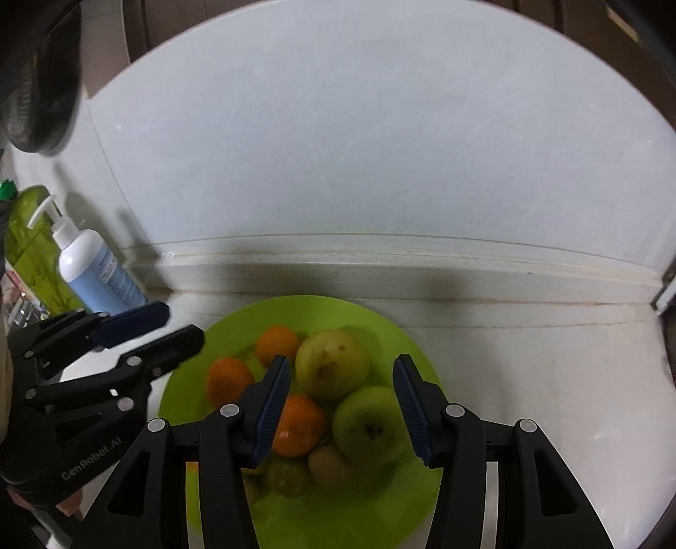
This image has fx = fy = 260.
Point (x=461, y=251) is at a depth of 201 mm.
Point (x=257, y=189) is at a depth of 182 mm.
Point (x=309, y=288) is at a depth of 242 mm.
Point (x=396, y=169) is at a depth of 159 mm.
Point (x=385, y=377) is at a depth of 180 mm.
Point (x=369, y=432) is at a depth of 125 mm.
